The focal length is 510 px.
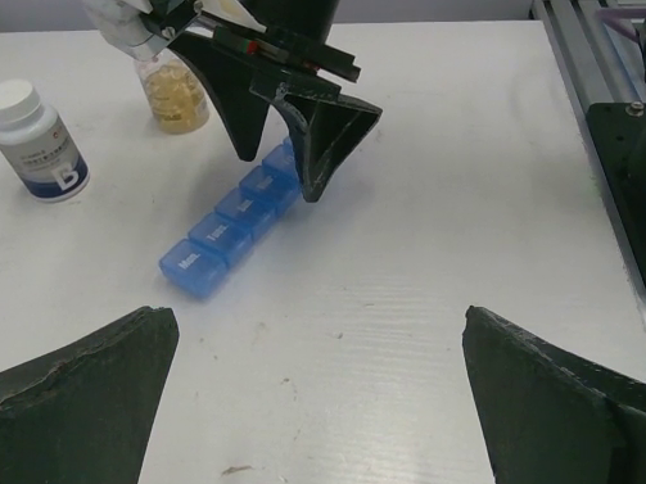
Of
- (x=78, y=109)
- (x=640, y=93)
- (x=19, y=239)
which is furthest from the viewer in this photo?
(x=78, y=109)

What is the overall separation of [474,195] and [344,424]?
0.665 feet

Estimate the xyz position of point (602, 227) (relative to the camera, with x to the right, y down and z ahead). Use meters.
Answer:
(0.198, -0.010, 0.358)

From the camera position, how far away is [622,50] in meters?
0.51

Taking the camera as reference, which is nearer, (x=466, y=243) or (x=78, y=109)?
(x=466, y=243)

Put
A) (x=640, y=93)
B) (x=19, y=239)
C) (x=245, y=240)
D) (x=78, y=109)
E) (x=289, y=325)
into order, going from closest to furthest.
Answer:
(x=289, y=325) < (x=245, y=240) < (x=19, y=239) < (x=640, y=93) < (x=78, y=109)

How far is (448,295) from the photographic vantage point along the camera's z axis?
32.9 cm

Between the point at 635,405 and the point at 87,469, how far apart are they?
9.8 centimetres

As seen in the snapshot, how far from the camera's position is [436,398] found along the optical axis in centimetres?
28.4

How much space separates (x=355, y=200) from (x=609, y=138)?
21.3 centimetres

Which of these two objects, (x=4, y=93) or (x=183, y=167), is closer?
(x=4, y=93)

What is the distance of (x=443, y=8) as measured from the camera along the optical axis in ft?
1.97

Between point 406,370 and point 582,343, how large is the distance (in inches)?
4.22

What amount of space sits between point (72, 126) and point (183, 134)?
0.381 ft

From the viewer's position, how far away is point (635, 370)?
28.7 centimetres

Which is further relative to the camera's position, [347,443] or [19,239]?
[19,239]

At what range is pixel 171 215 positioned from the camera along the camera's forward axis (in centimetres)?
39.3

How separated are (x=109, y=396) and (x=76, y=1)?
679 millimetres

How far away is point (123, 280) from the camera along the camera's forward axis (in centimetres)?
35.4

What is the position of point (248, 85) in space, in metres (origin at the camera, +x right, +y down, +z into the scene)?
(-0.052, -0.109, 0.354)

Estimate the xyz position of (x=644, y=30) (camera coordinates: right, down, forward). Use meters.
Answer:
(0.205, -0.135, 0.327)

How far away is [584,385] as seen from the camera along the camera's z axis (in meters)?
0.09

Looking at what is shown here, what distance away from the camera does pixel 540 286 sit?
329mm
